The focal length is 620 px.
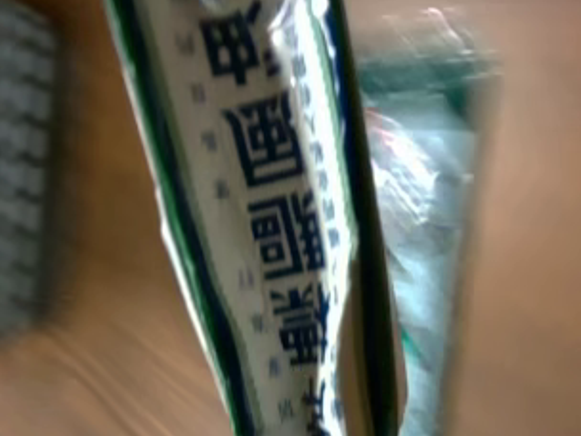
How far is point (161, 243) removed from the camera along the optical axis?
1.764 ft

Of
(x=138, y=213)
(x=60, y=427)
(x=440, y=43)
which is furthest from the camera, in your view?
(x=60, y=427)

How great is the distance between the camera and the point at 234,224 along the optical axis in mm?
68

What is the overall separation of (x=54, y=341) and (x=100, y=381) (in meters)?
0.10

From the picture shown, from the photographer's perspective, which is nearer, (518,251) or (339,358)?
(339,358)

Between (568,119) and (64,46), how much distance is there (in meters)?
0.51

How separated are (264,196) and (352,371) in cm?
2.1

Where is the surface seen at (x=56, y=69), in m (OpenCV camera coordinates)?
(-0.225, -0.142, 0.619)

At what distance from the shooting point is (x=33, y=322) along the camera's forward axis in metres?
0.64

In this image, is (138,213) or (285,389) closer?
(285,389)

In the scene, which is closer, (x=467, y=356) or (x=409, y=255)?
(x=467, y=356)

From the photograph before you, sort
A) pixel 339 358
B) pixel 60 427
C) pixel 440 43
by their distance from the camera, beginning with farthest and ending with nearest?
pixel 60 427 > pixel 440 43 > pixel 339 358

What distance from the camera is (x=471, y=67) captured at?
334mm

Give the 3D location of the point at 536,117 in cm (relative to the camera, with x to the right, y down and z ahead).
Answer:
(12.3, -5.0, 30.8)

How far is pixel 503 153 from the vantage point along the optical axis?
319mm

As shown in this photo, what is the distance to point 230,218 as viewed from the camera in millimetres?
68

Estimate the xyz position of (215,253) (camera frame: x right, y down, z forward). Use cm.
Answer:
(-0.8, 0.4, 6.8)

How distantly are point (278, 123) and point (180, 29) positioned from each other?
0.046 feet

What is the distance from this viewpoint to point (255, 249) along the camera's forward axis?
0.224ft

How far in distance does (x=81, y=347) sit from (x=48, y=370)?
87mm

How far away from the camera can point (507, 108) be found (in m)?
0.32

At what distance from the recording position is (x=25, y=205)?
24.19 inches
